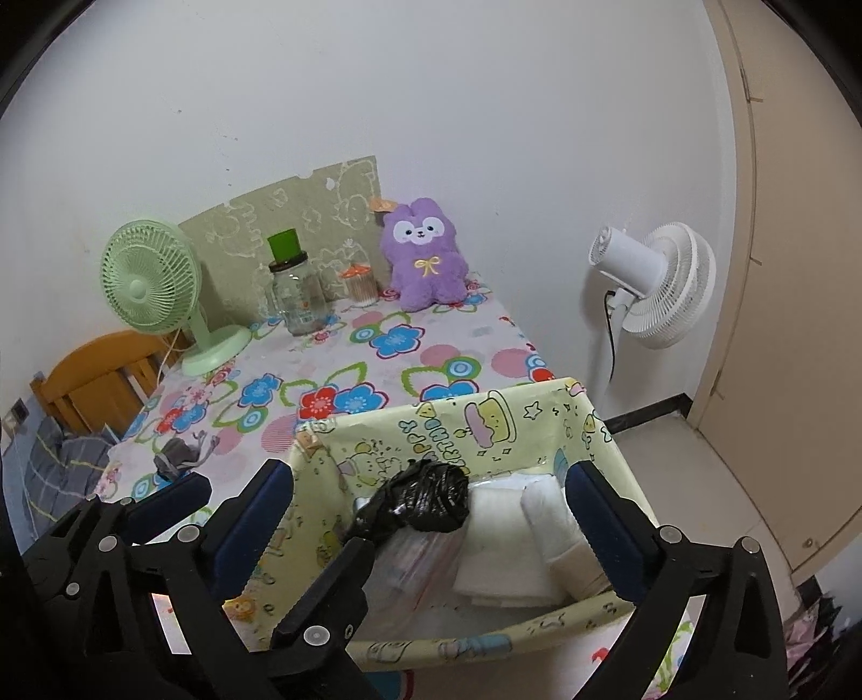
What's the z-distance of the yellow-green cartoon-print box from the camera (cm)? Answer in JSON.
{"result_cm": 22.6}
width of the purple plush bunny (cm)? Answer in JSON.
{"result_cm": 11.7}
